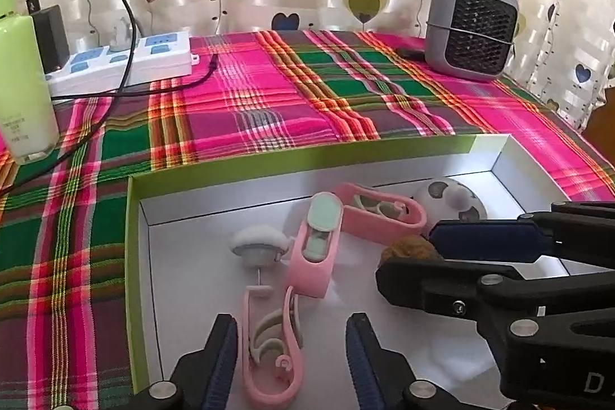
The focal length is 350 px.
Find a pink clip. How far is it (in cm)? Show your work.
Location: (380, 228)
Edge pixels: (344, 208), (423, 228)
Size in the image = √((423 − 344)² + (228 − 208)²) = 81 px
True size ≈ 4.1 cm
Distance = focal length × true size ÷ size in the image = 350 × 4.1 ÷ 81 = 17.7 cm
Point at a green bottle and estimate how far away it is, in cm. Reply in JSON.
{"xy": [30, 111], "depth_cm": 17.9}
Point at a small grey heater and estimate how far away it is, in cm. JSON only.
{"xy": [474, 14], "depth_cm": 28.8}
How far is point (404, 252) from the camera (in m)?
0.145
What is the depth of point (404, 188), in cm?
20.2
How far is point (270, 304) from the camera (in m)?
0.142
